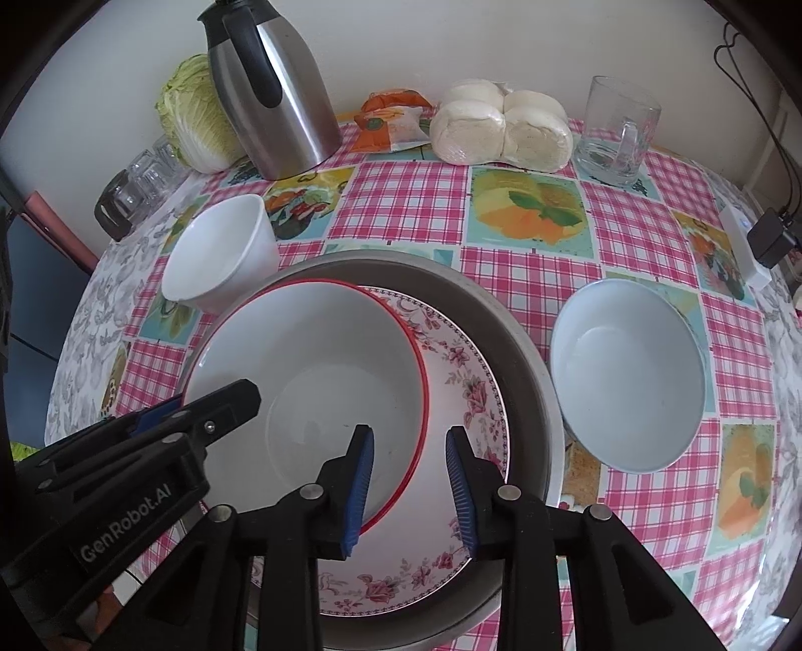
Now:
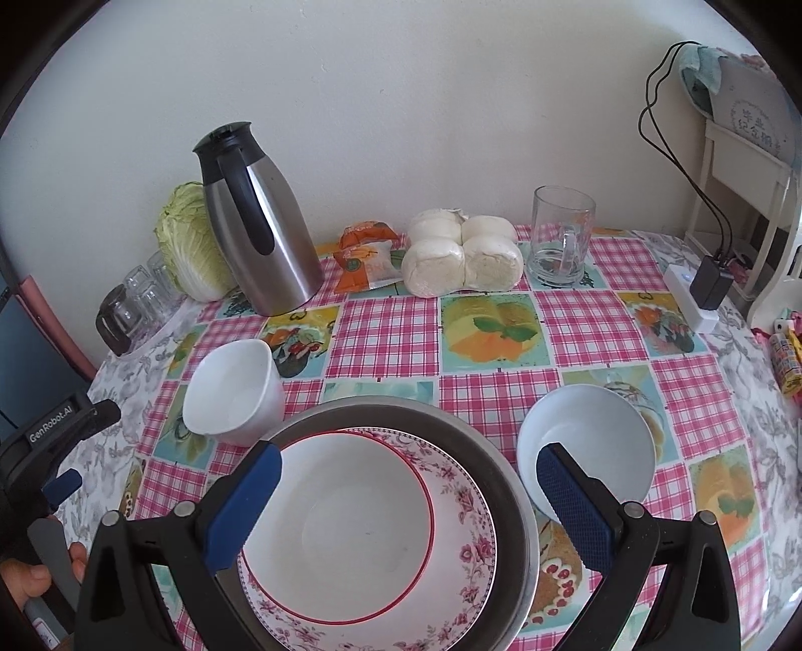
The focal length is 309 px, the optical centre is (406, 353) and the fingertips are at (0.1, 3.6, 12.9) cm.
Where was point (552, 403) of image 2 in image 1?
[598, 295]
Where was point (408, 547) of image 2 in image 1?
[394, 450]
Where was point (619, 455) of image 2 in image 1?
[664, 384]
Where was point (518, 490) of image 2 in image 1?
[548, 393]
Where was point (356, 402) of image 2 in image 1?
[354, 256]
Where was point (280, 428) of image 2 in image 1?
[262, 285]
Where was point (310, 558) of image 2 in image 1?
[271, 449]
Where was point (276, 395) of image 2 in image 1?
[268, 256]
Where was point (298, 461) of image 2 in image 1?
[272, 317]
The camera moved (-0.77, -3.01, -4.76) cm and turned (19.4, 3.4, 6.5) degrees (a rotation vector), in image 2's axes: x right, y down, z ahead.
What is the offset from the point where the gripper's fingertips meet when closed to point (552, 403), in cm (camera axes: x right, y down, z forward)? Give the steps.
Match in image 1: (598, 295)
Lens distortion: too large to triangulate
Depth ≈ 21.7 cm
Right of the camera ≈ 11.2 cm
Down from the camera ≈ 3.9 cm
Offset = (right, down, depth) - fingertips = (11.2, 3.9, 21.7) - (0.1, 3.6, 12.9) = (11.1, 0.3, 8.8) cm
Would closing now pinch that exact spot? no
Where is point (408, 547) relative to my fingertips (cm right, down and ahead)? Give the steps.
Match in image 1: (394, 450)
Lens distortion: too large to triangulate
Depth ≈ 18.4 cm
Right of the camera ≈ 0.2 cm
Down from the camera ≈ 13.5 cm
Offset = (right, down, depth) - fingertips = (0.2, 13.5, 18.4) - (0.1, 3.6, 12.9) = (0.1, 9.9, 5.5) cm
Would closing now pinch that exact spot? no
